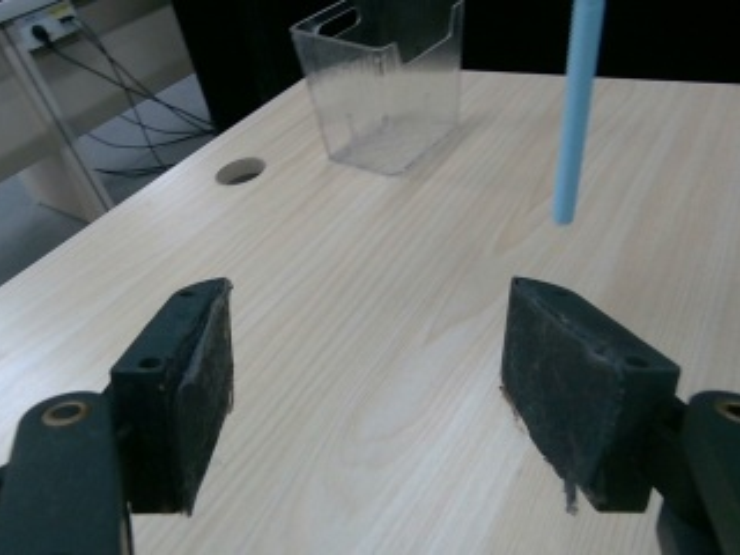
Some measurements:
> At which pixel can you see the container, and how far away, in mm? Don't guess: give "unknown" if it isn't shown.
382,82, 356 mm
